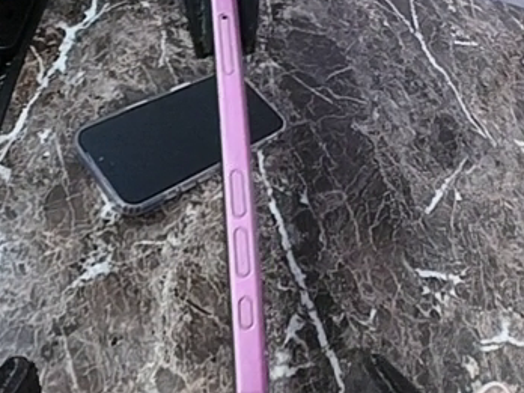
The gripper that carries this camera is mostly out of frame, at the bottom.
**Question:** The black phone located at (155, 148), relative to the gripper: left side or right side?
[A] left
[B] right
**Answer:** A

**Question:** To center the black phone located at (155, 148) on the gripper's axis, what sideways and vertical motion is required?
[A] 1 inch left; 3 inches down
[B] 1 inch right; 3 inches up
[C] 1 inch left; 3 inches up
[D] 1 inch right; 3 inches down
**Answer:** A

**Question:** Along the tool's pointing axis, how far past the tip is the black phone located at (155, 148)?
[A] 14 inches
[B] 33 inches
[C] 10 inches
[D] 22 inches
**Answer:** C

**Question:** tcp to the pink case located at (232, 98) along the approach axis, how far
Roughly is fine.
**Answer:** 2 inches

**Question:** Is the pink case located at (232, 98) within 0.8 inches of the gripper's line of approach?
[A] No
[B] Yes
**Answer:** A

